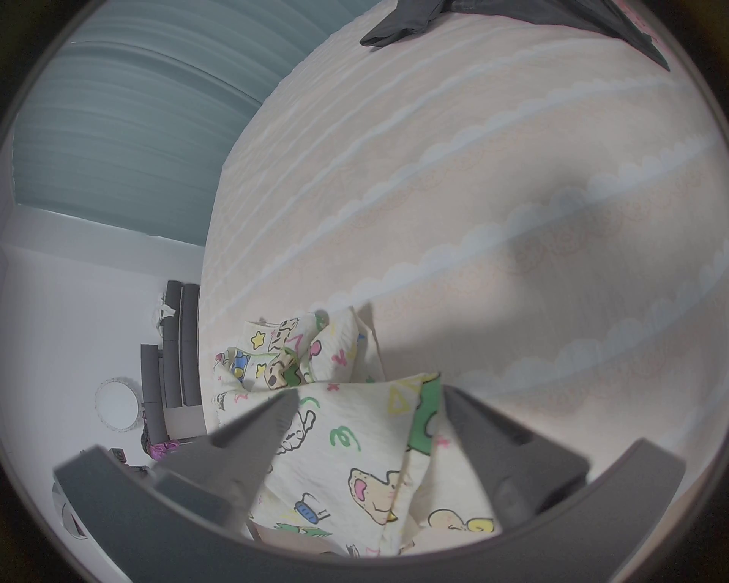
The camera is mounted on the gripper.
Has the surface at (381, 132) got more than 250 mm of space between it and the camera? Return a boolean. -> False
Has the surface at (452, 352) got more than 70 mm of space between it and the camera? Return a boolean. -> True
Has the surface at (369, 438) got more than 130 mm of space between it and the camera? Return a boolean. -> False
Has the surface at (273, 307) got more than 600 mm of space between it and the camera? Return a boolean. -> False
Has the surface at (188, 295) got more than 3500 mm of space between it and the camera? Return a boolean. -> False
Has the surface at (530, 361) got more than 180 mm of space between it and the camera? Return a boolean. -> False
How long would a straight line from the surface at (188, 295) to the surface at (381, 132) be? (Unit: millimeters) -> 2311 mm.
